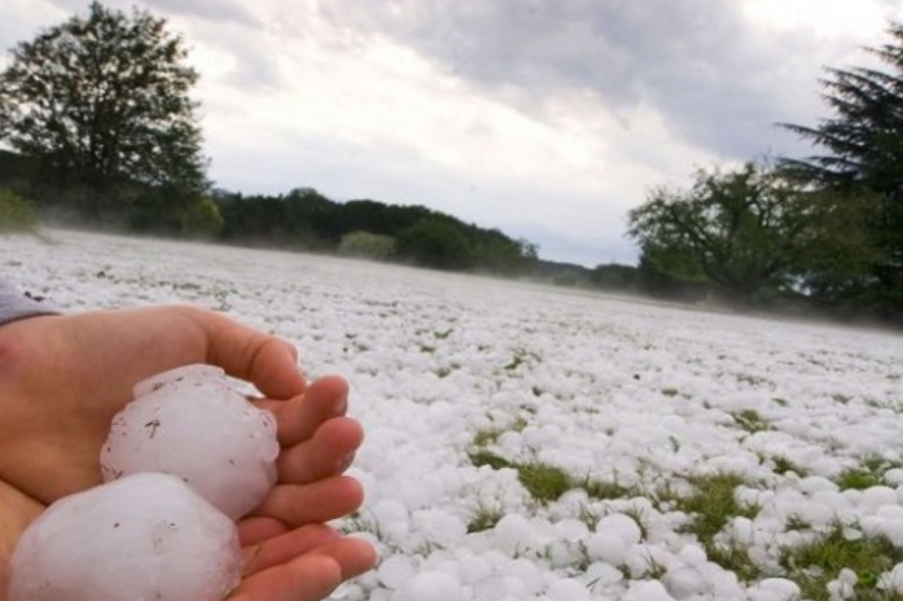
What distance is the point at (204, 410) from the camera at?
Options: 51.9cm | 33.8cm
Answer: 33.8cm
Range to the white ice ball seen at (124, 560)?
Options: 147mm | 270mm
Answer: 270mm
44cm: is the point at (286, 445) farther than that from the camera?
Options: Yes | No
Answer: No
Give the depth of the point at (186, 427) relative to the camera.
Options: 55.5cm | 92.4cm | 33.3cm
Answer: 33.3cm
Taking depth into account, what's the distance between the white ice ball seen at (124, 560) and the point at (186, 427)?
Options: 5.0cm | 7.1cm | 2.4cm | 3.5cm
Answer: 7.1cm
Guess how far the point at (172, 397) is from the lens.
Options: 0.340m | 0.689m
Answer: 0.340m
